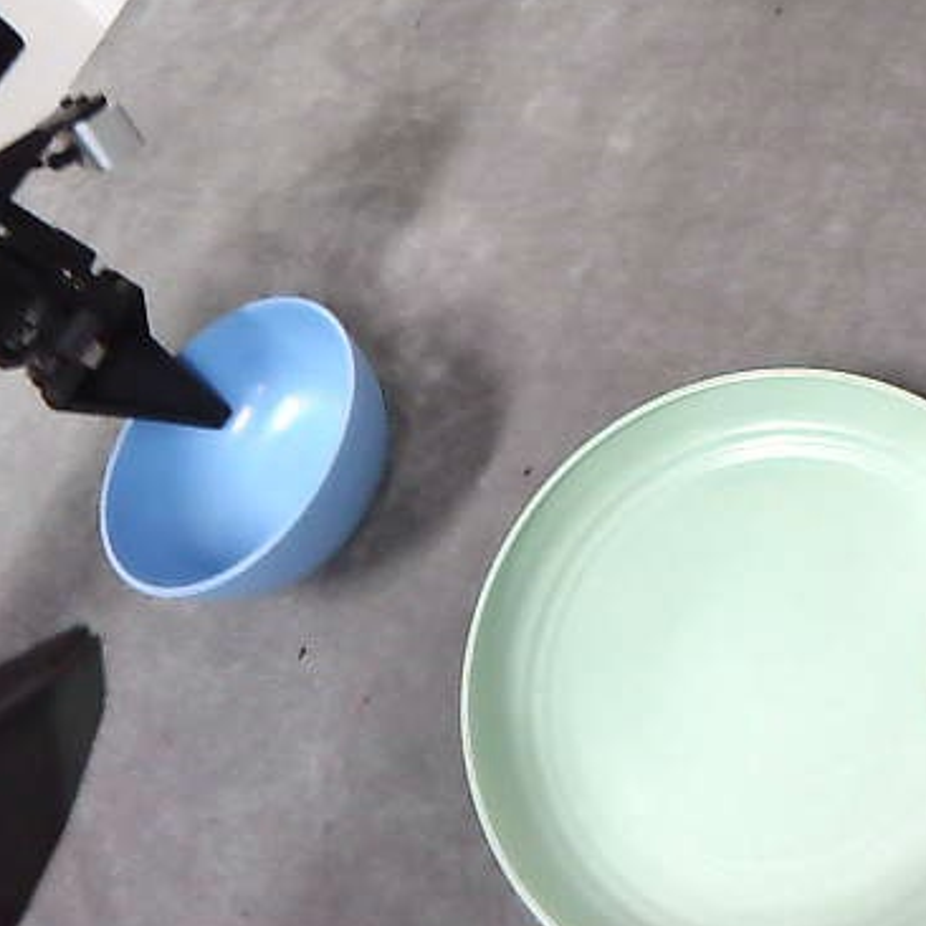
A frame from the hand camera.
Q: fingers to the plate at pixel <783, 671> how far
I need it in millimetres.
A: 262 mm.
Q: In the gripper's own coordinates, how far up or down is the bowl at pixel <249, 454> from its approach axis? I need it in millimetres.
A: 145 mm down.
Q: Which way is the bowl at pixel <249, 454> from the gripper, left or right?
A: Left.
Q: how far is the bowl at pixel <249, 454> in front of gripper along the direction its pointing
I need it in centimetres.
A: 36.9 cm.
